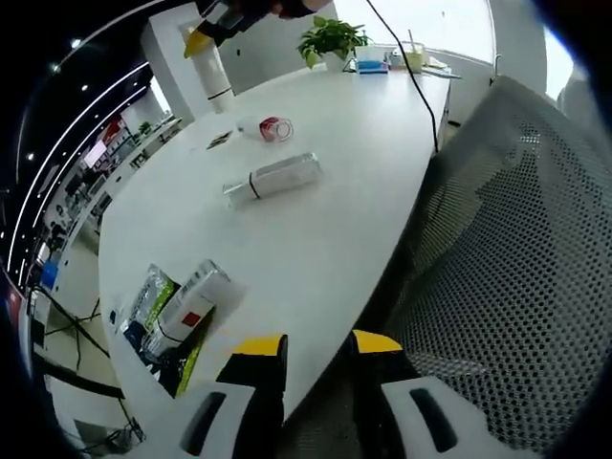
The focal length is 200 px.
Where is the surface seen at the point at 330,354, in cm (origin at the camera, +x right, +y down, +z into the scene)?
(1.1, 7.9, 12.7)

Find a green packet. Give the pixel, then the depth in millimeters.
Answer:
[153,301], 181 millimeters

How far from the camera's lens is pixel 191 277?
152 mm

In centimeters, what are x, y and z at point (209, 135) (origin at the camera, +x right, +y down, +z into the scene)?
(-32.5, -33.0, 50.1)

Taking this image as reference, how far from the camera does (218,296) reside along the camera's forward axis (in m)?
0.16

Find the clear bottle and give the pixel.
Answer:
(273, 179)

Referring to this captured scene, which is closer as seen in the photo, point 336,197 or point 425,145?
point 336,197

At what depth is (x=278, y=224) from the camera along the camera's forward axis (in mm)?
207

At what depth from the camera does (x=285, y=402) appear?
4.35 inches

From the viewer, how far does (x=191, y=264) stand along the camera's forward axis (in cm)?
20.5

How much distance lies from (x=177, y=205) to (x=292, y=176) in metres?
0.23

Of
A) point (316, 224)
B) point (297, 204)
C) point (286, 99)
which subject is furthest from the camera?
point (286, 99)

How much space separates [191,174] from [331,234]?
1.154 feet

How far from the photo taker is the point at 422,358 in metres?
0.11

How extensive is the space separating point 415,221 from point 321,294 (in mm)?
118

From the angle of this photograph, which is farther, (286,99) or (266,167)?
(286,99)

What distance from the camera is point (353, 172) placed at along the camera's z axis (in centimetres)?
23.0

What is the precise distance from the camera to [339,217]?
195 millimetres

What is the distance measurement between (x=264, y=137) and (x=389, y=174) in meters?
0.24
